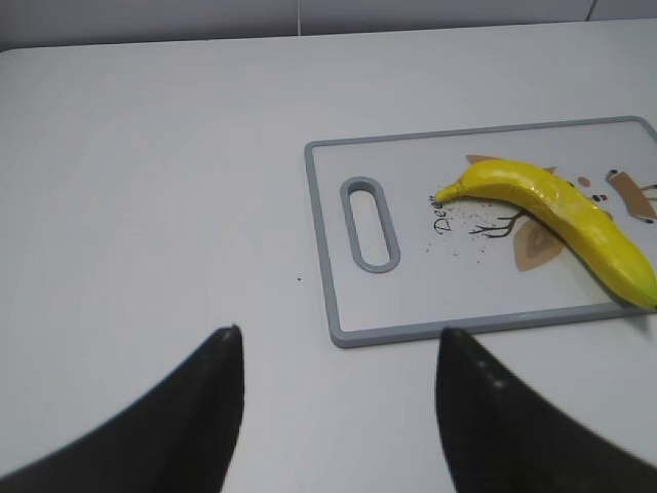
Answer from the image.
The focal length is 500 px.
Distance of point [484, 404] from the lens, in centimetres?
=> In camera coordinates, point [484, 404] has a depth of 8.8 centimetres.
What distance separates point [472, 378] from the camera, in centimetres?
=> From the lens, point [472, 378] is about 9.3 centimetres away.
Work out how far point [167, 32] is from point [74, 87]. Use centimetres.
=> The segment joining point [167, 32] and point [74, 87] has a length of 14.5 centimetres.
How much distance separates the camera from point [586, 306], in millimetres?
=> Point [586, 306] has a depth from the camera of 385 millimetres.
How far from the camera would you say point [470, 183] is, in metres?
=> The depth of point [470, 183] is 0.441 metres.
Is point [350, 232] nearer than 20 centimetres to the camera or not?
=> No
